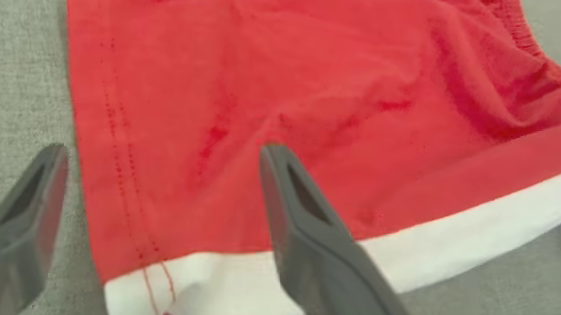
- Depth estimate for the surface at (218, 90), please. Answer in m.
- About 0.194 m
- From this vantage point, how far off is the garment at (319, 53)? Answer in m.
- About 0.242 m
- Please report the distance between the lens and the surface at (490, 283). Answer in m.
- About 0.254 m
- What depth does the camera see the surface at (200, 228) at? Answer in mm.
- About 151 mm
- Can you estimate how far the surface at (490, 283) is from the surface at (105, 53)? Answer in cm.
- About 20.0 cm
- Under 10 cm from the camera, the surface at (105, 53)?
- No
